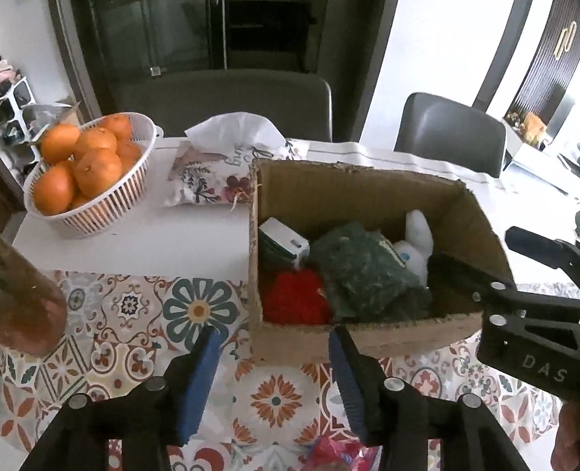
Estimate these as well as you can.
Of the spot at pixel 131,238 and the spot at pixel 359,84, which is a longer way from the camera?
spot at pixel 359,84
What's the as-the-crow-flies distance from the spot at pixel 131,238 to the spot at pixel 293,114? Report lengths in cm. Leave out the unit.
35.5
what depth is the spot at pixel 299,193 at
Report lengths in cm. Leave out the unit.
26.3
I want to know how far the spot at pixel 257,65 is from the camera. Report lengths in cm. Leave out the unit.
132.3
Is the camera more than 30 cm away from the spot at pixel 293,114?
Yes.
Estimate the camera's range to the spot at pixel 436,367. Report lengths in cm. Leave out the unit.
28.5
